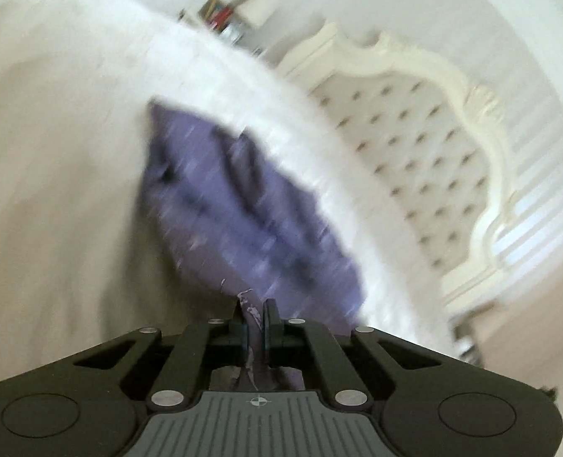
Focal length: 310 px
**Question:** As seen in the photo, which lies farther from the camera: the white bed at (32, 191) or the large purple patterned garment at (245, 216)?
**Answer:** the large purple patterned garment

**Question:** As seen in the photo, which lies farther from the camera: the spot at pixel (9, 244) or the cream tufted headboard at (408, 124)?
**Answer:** the cream tufted headboard at (408, 124)

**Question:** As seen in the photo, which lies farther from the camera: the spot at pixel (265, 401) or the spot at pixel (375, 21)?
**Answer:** the spot at pixel (375, 21)

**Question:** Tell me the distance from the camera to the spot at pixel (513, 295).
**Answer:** 1.5 metres

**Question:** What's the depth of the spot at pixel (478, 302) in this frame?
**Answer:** 1.6 metres

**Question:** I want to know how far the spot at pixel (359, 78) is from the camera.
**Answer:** 1.6 metres

